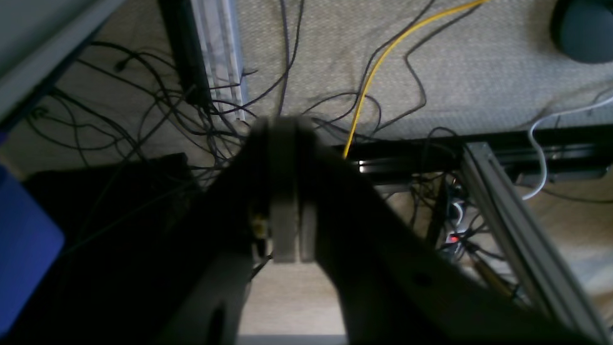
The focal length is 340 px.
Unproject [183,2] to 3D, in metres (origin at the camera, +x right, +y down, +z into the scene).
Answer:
(-0.199, -0.275, 0.533)

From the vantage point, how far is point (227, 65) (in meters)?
0.616

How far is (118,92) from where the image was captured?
2.269 ft

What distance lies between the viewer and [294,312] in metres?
1.220

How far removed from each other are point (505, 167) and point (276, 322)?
0.924 metres

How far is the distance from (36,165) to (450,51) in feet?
3.210

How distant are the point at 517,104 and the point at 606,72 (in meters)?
0.170

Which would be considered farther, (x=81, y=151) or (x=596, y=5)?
(x=81, y=151)

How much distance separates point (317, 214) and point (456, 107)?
2.425 ft

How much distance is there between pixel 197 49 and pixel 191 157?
30.0cm

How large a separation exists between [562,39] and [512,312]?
0.765 metres

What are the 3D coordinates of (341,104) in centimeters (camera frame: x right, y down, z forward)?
(7.3, -14.5, 72.2)

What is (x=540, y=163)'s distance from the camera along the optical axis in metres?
0.779

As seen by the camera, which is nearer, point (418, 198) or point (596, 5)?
point (596, 5)

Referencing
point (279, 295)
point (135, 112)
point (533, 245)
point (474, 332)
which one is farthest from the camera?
point (279, 295)

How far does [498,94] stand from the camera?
726 mm

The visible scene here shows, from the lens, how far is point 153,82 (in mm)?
677

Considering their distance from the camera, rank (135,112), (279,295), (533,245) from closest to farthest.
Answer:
(533,245), (135,112), (279,295)

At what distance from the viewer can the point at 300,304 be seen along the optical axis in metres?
1.180

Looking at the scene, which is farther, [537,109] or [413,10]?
[537,109]

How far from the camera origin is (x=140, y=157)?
2.603 ft

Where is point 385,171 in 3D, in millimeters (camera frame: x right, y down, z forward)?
(181, -3, 801)

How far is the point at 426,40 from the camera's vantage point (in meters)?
0.638
